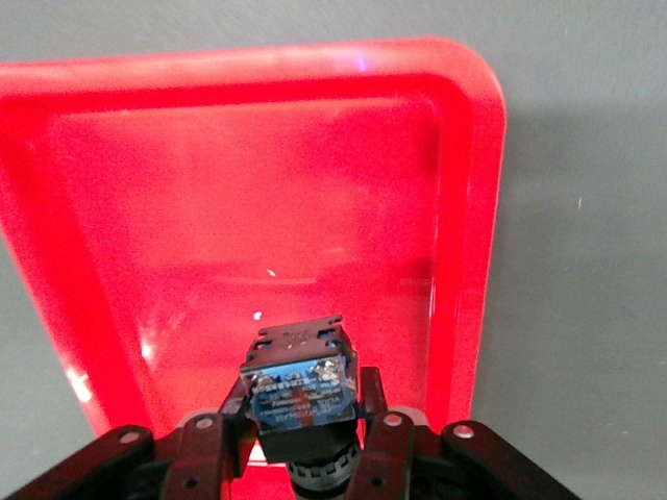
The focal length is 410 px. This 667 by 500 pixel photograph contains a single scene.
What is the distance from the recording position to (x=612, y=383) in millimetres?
273

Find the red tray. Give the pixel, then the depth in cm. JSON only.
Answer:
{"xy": [262, 188], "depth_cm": 23.0}

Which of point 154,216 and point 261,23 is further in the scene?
point 154,216

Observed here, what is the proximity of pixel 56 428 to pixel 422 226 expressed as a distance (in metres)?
0.351

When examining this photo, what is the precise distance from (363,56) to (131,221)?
167 millimetres

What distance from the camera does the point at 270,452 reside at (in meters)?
0.139

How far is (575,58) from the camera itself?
189 millimetres

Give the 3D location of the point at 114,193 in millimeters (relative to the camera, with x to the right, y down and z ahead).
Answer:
(-132, -36, 239)

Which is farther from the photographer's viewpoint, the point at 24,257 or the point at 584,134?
the point at 24,257

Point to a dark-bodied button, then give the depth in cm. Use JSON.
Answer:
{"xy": [300, 389], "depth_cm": 13.3}

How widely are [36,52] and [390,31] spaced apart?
0.597ft

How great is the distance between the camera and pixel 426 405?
0.290 meters

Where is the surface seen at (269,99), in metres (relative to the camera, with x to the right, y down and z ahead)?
(-0.034, -0.079, 0.206)

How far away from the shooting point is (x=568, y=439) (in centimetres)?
29.9

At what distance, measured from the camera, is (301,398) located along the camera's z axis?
0.438 feet

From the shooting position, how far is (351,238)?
9.41 inches

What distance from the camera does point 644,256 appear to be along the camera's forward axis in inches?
9.07

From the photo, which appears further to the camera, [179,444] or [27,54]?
[27,54]

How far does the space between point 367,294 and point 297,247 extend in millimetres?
53
